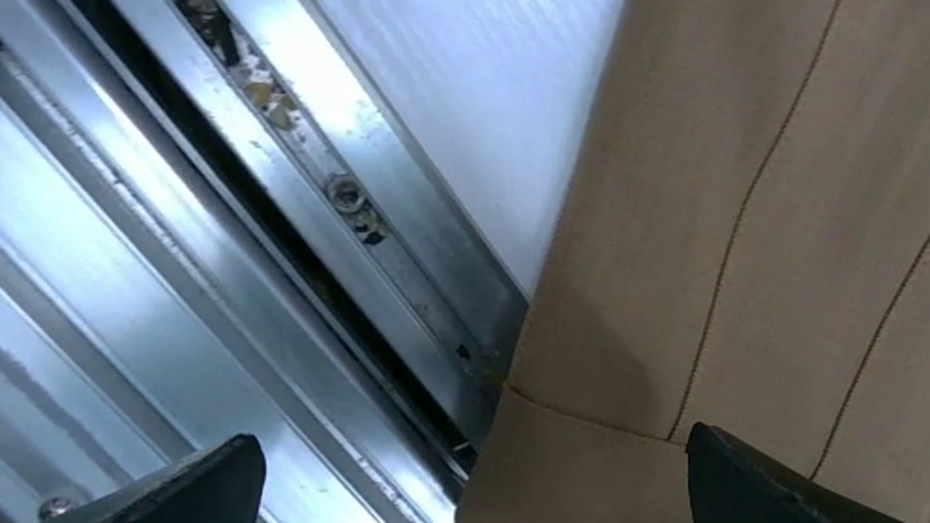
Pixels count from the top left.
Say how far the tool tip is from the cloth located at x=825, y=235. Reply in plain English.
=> The gap from the gripper tips to the cloth located at x=825, y=235 is around 10 cm.
